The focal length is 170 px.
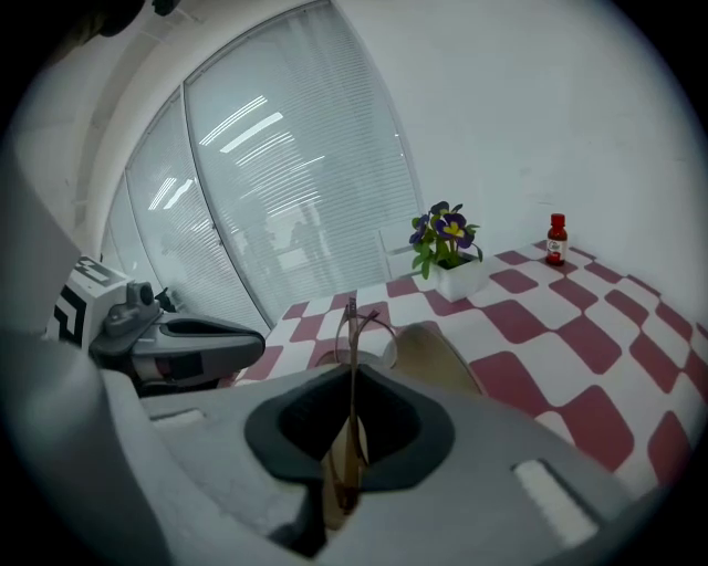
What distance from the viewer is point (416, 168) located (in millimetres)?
611

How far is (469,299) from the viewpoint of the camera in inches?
9.77

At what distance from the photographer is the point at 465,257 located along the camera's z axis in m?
0.262

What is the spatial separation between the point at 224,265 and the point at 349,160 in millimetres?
956

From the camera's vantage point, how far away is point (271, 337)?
0.340 meters

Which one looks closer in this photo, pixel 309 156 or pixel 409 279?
pixel 409 279

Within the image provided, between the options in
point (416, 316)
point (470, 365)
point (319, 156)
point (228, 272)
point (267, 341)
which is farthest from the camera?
point (228, 272)

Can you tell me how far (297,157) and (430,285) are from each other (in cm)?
79.0

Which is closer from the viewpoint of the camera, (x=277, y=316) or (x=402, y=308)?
(x=402, y=308)

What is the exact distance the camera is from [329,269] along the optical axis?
2.865 feet

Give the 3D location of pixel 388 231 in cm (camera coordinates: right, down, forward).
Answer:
(14.4, -22.5, 69.4)

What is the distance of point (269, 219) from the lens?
78.0 centimetres

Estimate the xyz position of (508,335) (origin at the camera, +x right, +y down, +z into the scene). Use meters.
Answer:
(0.191, 0.065, 0.161)

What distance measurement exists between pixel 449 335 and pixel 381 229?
22.68 inches

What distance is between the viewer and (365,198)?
0.706 m

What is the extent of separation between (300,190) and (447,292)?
76.4 centimetres

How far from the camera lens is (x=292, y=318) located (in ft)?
1.284

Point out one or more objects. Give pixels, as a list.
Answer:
- glasses (351, 326)
- tan case (444, 359)
